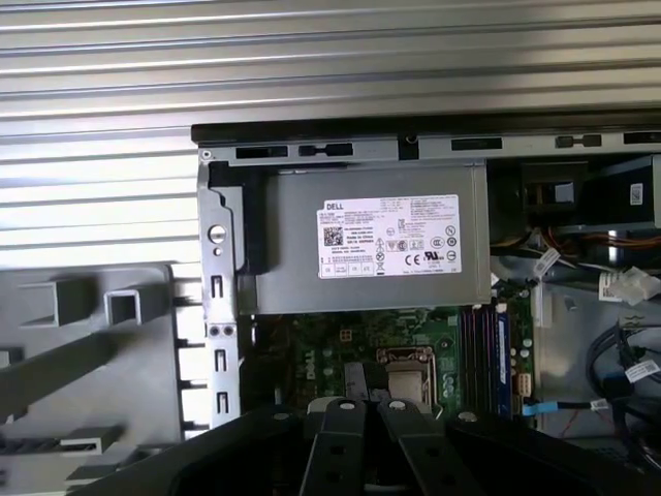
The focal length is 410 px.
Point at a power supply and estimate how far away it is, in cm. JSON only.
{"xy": [367, 243], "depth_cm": 22.4}
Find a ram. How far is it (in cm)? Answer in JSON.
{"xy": [503, 346], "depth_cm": 34.6}
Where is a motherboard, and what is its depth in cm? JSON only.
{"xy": [311, 352], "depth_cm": 36.9}
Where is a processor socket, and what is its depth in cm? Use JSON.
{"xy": [403, 375], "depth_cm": 36.5}
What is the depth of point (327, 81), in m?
0.372
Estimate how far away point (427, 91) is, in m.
0.371
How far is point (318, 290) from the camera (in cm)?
22.4
